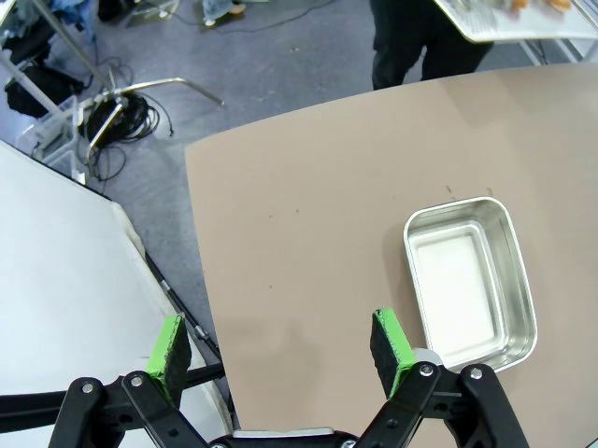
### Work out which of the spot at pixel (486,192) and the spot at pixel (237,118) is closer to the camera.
the spot at pixel (486,192)

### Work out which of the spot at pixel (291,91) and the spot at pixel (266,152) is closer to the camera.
the spot at pixel (266,152)

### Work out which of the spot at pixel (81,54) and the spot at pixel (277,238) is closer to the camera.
the spot at pixel (277,238)

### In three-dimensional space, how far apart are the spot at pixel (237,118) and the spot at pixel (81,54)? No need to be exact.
about 0.80 m

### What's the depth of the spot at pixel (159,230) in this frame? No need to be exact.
about 1.40 m

